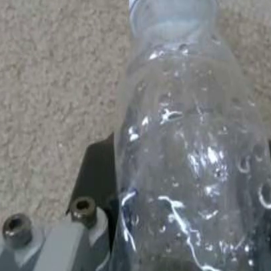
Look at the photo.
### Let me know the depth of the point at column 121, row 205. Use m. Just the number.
0.101

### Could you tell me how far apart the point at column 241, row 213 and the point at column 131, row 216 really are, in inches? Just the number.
1.3

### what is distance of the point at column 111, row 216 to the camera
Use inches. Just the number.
4.0

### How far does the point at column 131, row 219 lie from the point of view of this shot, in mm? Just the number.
97

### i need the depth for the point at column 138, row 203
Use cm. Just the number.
9.9

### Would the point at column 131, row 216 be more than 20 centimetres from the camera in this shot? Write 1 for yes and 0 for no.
0

